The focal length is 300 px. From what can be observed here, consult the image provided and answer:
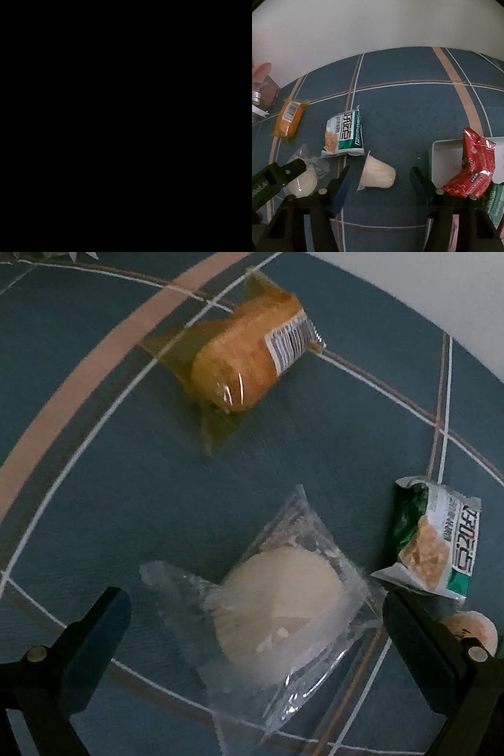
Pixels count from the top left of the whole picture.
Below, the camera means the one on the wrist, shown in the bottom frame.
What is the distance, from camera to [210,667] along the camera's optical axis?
0.099 metres

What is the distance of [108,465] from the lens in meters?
0.142

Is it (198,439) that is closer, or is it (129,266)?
(198,439)

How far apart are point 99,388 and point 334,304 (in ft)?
0.651

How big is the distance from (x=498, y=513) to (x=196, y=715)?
0.256 metres

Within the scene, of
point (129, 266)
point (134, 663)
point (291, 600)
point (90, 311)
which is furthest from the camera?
point (129, 266)

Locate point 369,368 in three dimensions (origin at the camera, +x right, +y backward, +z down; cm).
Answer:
(8.7, -19.2, -10.0)

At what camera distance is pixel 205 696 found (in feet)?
0.397

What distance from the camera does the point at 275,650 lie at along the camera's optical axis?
9.4 cm

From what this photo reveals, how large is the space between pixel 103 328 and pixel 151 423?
9.4 centimetres

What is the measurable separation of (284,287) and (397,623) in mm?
254

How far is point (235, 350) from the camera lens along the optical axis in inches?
4.86

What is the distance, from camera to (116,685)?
115mm

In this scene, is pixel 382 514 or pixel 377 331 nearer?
pixel 382 514

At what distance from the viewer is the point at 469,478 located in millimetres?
184

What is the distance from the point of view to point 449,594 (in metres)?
0.128

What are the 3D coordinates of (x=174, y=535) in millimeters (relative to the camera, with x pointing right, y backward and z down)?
(-37, -139, 15)
